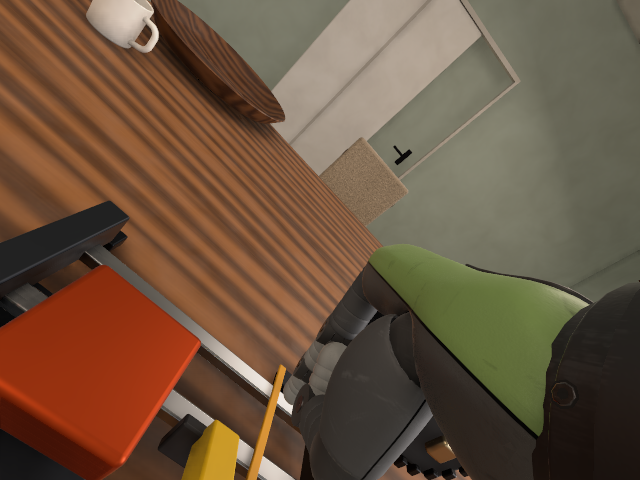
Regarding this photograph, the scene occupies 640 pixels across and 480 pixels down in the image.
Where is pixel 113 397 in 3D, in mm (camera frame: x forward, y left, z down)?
(165, 111, 85)

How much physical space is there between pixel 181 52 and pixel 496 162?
10.161ft

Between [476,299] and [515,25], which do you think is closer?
[476,299]

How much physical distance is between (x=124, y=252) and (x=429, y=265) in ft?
1.03

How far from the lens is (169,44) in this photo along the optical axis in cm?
70.8

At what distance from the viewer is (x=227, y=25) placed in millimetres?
2781

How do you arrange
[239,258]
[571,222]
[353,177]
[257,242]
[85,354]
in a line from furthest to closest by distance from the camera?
1. [571,222]
2. [353,177]
3. [257,242]
4. [239,258]
5. [85,354]

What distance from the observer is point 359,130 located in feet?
9.56

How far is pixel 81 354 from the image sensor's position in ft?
0.55

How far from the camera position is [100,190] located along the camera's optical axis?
1.098ft

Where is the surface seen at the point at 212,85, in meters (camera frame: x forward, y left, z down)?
(0.731, 0.256, -0.369)

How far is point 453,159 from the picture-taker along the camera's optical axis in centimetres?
303.2

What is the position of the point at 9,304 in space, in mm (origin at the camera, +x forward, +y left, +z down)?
(186, 188, 39)

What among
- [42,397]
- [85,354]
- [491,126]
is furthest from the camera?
[491,126]

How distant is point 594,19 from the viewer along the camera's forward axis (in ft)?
8.14

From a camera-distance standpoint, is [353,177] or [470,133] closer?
[353,177]

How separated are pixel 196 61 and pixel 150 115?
268mm

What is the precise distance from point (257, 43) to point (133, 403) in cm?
328.5

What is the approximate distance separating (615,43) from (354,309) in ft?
12.41

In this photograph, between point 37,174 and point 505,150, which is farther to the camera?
point 505,150

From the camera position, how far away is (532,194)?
3.08 m

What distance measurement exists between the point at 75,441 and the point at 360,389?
15.1cm

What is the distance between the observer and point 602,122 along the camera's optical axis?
2.77 m
